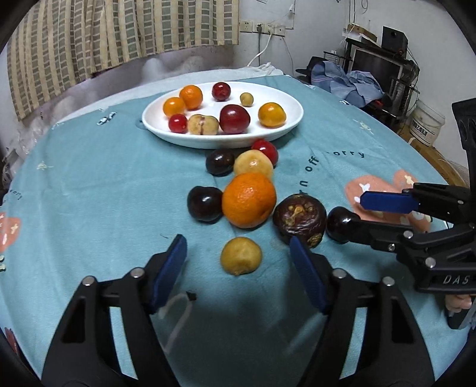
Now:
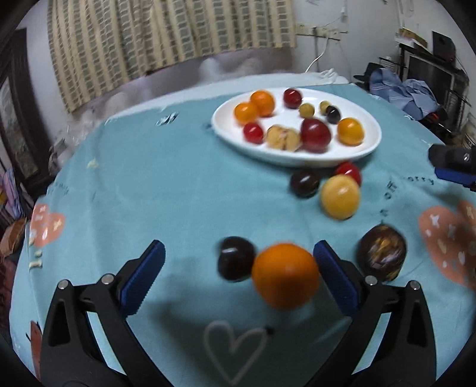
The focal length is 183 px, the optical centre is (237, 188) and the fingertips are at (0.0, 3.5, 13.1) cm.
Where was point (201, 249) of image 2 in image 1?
[130, 227]
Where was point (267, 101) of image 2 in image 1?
[195, 95]
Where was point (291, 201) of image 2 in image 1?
[208, 178]
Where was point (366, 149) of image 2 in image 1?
[285, 128]
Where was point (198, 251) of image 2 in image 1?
[128, 229]
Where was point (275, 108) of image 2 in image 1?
[202, 101]
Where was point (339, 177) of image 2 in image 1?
[249, 152]
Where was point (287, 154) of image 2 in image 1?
[203, 137]
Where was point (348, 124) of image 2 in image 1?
[268, 108]
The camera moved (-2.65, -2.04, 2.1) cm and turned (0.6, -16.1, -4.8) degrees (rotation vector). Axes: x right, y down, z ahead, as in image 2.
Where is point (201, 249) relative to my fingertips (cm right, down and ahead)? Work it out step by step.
Match in image 1: (130, 227)
Lens distortion: significant, but it mostly cancels in the depth
With the camera's turn undone = (130, 227) rotated by (-0.6, 16.1, 4.8) degrees = (188, 218)
Shift in y = 218 − 249 = -31 px
Pixels from centre = 218 − 188 = 30 px
Depth = (focal length × move down − pixels from centre × move ahead) / shift = (183 × (-2.04) − 30 × 2.1) / (-31) = (-373.32 − 63) / (-31) = -436.32 / (-31) = 14.1 cm
Right of the camera ≈ -2.9 cm
Down from the camera ≈ 4.9 cm
Offset = (right, down, depth) − fingertips = (-2.9, 4.9, 14.1) − (0.0, 3.5, 13.1) = (-2.9, 1.4, 1.0) cm
Between the fingers? maybe
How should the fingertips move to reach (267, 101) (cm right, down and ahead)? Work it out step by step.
Match in image 1: (195, 95)
Lens distortion: too large to triangulate
Depth ≈ 26.9 cm
Right of the camera ≈ 4.7 cm
Down from the camera ≈ -14.0 cm
Offset = (right, down, depth) − fingertips = (4.7, -14.0, 26.9) − (0.0, 3.5, 13.1) = (4.7, -17.5, 13.8) cm
Between the fingers? no
